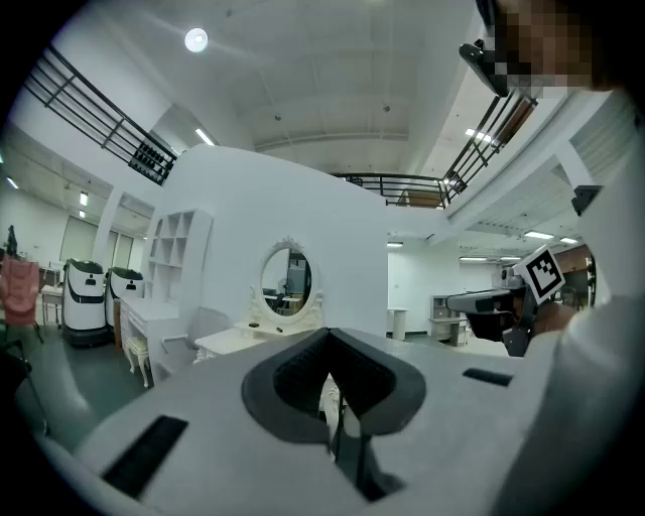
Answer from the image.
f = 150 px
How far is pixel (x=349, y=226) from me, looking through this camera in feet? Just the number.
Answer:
4.2
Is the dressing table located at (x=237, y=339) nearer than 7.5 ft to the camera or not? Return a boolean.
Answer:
true
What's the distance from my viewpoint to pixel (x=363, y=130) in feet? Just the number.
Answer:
13.1
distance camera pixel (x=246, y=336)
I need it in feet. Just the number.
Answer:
3.3
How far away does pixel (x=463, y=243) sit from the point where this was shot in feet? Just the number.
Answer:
12.1
